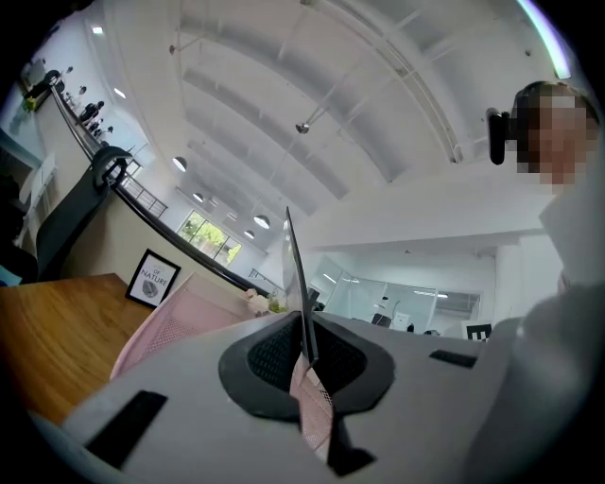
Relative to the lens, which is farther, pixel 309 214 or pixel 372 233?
pixel 309 214

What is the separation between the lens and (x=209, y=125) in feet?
10.275

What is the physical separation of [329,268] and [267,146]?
12.465ft

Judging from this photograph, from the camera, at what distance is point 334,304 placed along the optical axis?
13.401 ft

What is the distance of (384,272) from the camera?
11.236ft

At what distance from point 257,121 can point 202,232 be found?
507.2cm

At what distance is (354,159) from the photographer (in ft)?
8.225

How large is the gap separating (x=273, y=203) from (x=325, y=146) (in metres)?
3.018

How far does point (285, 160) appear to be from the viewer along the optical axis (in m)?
3.390

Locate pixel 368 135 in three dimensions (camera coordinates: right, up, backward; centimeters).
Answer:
(109.9, 179.9, -198.0)

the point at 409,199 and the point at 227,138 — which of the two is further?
the point at 227,138

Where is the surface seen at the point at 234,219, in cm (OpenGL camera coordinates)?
(-306.4, 97.2, -600.7)

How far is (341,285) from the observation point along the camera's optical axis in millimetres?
4242

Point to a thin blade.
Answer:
(294,270)

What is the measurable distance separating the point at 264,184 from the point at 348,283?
4.218m

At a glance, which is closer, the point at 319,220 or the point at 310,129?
the point at 310,129

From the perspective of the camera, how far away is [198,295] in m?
0.287

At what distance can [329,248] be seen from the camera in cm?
297.3
